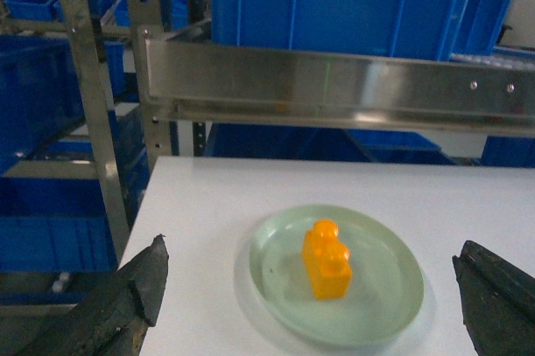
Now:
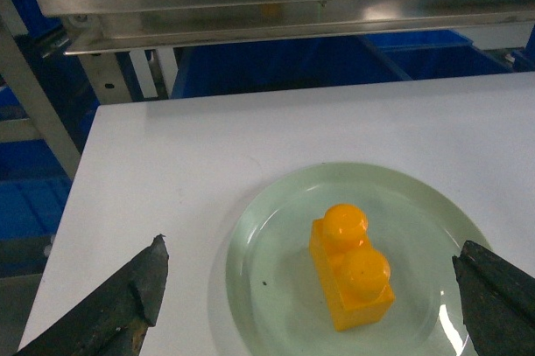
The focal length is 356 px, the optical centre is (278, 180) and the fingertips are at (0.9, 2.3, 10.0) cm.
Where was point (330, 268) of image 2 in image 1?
[314, 256]
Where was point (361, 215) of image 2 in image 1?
[334, 226]
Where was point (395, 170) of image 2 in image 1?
[359, 212]
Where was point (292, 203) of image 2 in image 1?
[291, 226]
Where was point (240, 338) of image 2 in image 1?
[258, 295]
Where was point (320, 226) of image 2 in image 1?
[309, 234]
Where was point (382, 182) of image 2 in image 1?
[350, 220]
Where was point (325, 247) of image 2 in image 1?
[312, 244]
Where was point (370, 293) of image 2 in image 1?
[337, 265]
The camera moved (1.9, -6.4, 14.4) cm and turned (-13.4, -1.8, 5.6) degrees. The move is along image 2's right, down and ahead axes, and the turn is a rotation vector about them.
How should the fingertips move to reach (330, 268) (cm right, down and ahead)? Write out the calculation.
Match in image 1: (314, 256)
Lens distortion: small
Without the rotation = (314, 256) rotated by (13.4, 1.8, -5.6) degrees = (328, 168)
Shift in y = 168 − 268 = -100 px
Pixels from centre = 168 − 180 = -12 px
Depth = (focal length × move down − pixels from centre × move ahead) ÷ shift = (356 × (-6.4) − (-12) × 14.4) ÷ (-100) = (-2278.4 − (-172.8)) ÷ (-100) = -2105.6 ÷ (-100) = 21.1 cm
Right of the camera = (x − centre x) × depth ÷ focal length = (330 − 278) × 21.1 ÷ 356 = 3.1 cm
Down from the camera = (y − centre y) × depth ÷ focal length = (268 − 180) × 21.1 ÷ 356 = 5.2 cm
Offset = (right, down, depth) − fingertips = (3.1, 5.2, 21.1) − (0.9, 2.3, 10.0) = (2.2, 2.9, 11.1) cm
Between the fingers? no
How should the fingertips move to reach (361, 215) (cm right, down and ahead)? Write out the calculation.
Match in image 1: (334, 226)
Lens distortion: small
Without the rotation = (334, 226) rotated by (13.4, 1.8, -5.6) degrees = (346, 136)
Shift in y = 136 − 215 = -79 px
Pixels from centre = 136 − 180 = -44 px
Depth = (focal length × move down − pixels from centre × move ahead) ÷ shift = (356 × (-6.4) − (-44) × 14.4) ÷ (-79) = (-2278.4 − (-633.6)) ÷ (-79) = -1644.8 ÷ (-79) = 20.8 cm
Right of the camera = (x − centre x) × depth ÷ focal length = (361 − 278) × 20.8 ÷ 356 = 4.8 cm
Down from the camera = (y − centre y) × depth ÷ focal length = (215 − 180) × 20.8 ÷ 356 = 2.0 cm
Offset = (right, down, depth) − fingertips = (4.8, 2.0, 20.8) − (0.9, 2.3, 10.0) = (3.9, -0.3, 10.8) cm
Between the fingers? no
